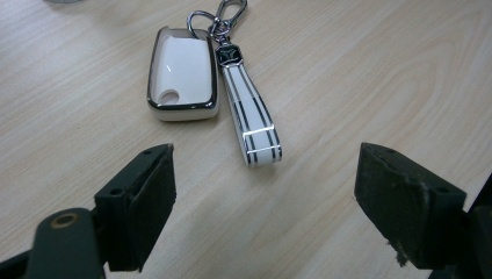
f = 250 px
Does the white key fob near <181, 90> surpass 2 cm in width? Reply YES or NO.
YES.

